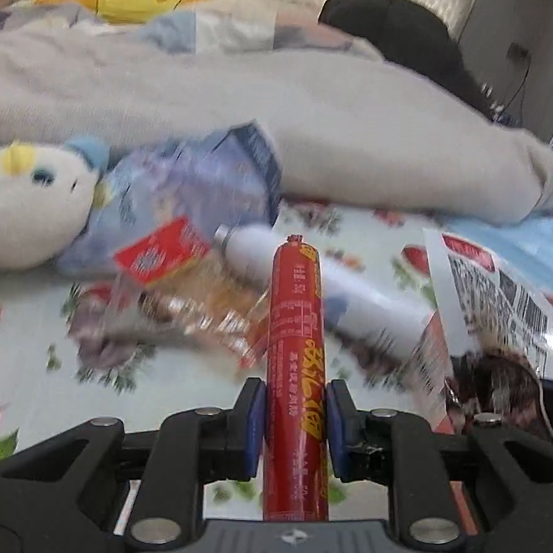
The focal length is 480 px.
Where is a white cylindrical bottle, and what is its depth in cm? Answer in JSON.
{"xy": [386, 321], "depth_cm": 45.1}
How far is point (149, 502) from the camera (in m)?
0.067
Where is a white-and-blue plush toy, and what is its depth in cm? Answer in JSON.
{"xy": [11, 209], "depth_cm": 34.5}
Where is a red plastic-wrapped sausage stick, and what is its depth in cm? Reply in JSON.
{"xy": [295, 478], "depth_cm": 12.9}
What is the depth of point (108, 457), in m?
0.083
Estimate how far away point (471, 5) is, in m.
1.809
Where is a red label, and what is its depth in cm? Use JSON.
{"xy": [176, 244], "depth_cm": 45.7}
